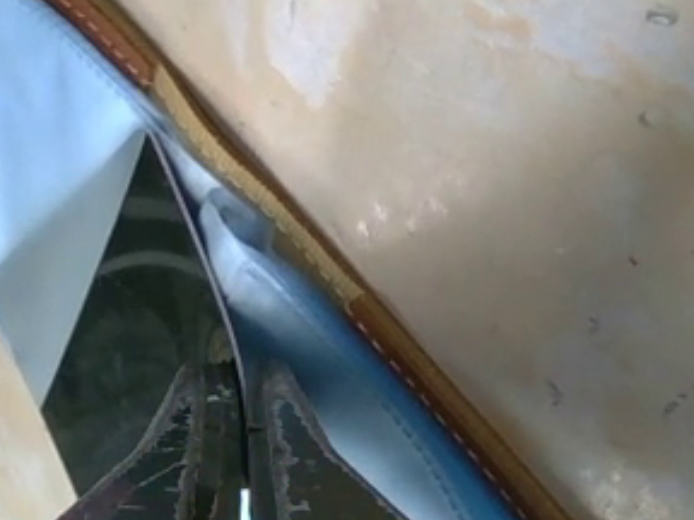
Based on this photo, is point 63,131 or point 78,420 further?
point 78,420

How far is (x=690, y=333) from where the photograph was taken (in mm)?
107

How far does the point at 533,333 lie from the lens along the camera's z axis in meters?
0.122

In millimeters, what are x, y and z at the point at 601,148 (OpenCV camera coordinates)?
(25, -11, 105)

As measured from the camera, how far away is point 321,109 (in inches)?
5.08

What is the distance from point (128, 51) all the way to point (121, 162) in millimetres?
18

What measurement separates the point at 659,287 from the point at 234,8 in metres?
0.063

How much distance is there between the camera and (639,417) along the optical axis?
4.58 inches

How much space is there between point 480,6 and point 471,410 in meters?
0.053

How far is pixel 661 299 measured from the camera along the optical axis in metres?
0.108

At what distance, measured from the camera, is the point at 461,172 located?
0.118m

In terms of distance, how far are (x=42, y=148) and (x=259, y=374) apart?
0.063 metres

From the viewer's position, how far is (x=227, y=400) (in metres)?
0.121

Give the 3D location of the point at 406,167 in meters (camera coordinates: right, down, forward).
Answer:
(0.007, -0.011, 0.124)

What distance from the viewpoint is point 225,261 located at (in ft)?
0.481

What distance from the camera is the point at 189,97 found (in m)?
0.147

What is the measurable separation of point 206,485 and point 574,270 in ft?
0.150

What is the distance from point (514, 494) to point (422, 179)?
0.042 metres

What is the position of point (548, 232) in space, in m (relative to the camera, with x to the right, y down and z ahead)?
(0.021, -0.003, 0.114)
